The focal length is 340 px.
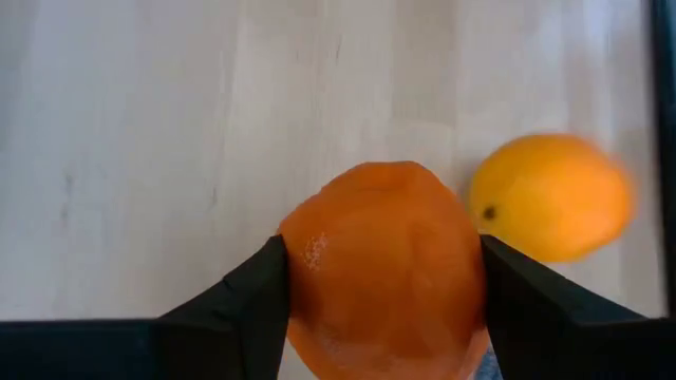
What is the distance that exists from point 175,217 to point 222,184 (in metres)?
0.03

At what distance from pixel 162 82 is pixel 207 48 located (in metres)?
0.03

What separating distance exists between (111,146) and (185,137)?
31mm

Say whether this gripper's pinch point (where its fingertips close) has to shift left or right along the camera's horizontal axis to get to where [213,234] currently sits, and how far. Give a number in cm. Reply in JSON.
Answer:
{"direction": "left", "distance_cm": 7.1}

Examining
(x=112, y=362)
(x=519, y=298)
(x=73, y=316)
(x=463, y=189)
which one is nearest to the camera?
(x=112, y=362)

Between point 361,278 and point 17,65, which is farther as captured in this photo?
point 17,65

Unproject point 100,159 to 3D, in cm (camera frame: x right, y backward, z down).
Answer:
(-10.7, -15.1, -1.5)

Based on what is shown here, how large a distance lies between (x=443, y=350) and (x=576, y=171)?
0.13 meters

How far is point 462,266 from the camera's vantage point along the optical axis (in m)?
0.09

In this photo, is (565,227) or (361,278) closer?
(361,278)

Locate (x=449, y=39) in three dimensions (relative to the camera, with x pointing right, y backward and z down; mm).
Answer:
(69, -217, -98)

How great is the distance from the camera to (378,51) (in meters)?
0.20

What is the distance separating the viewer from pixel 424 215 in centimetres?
8.7

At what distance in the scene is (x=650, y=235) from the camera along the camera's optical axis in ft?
0.85

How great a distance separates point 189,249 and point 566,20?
30.1 cm

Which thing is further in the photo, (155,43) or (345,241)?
(155,43)

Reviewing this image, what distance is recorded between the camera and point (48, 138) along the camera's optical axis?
145 mm

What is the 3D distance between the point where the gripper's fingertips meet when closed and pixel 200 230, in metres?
0.09

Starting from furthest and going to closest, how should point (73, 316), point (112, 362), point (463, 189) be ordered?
point (463, 189)
point (73, 316)
point (112, 362)

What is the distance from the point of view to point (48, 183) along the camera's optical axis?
14.4 centimetres

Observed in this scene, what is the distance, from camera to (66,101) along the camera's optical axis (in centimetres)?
14.9

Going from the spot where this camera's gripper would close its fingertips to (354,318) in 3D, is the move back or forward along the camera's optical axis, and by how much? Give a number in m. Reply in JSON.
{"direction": "back", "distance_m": 0.026}

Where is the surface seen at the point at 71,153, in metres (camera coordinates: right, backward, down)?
(-0.118, -0.147, -0.017)

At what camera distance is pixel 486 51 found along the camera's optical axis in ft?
0.74

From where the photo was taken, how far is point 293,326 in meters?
0.09

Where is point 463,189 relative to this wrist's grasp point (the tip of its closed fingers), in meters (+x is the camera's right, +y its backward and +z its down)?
(0.065, -0.100, -0.022)
